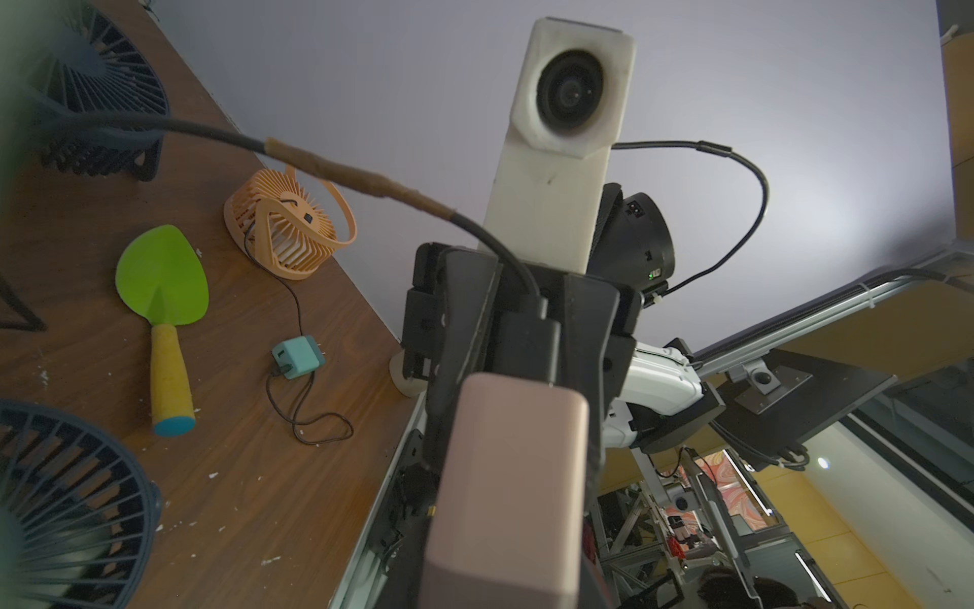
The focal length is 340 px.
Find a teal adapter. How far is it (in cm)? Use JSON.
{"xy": [296, 359], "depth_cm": 40.3}
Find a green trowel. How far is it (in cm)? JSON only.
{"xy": [161, 274], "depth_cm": 33.3}
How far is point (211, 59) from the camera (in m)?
0.54
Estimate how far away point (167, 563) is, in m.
0.25
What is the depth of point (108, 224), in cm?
32.0
